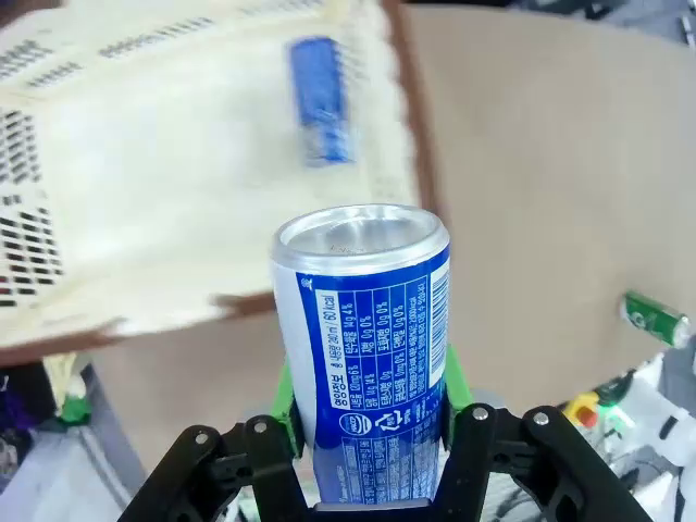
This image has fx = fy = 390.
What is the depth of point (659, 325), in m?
0.451
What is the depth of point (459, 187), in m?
0.455
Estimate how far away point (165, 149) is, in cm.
38.8
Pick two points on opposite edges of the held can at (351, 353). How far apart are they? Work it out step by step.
Actual size ≈ 4.6 cm
Edges: (286, 353), (445, 353)
Apparent size = 445 - 286 = 159 px
